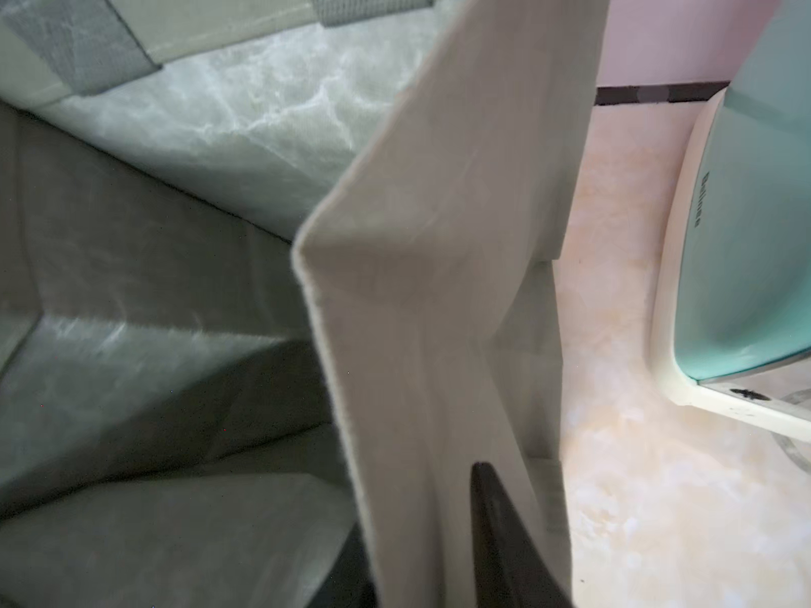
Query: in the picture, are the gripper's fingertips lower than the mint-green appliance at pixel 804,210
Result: yes
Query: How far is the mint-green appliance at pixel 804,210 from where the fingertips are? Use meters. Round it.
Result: 0.20
